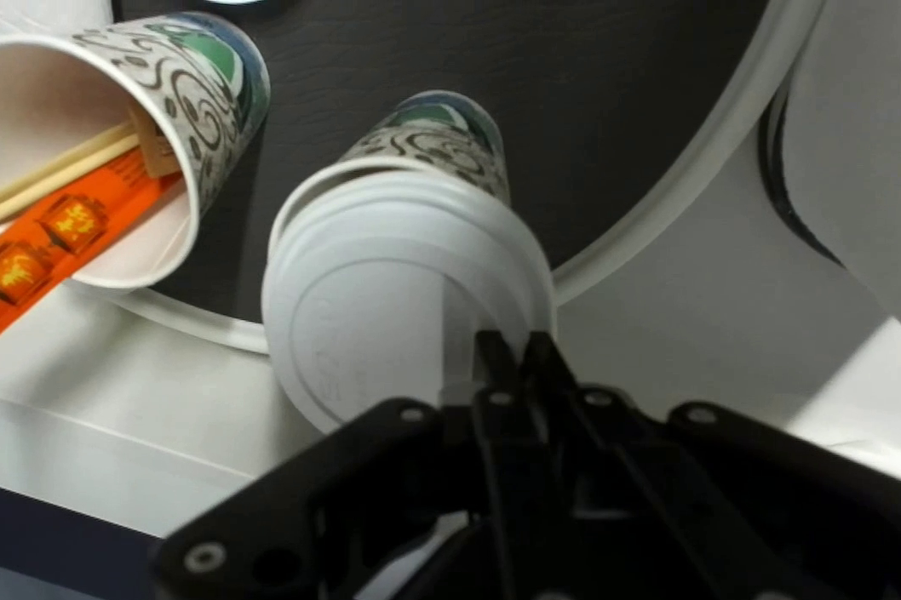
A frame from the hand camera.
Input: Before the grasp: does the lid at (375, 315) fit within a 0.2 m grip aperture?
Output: yes
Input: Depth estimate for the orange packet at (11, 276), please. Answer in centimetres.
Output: It's about 21.6 cm away.
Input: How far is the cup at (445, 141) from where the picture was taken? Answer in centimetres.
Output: The camera is 21.4 cm from the cup at (445, 141).
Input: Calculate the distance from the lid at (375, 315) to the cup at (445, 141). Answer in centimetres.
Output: Estimated: 7.3 cm.
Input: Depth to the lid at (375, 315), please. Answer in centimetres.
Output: Close to 17.7 cm.
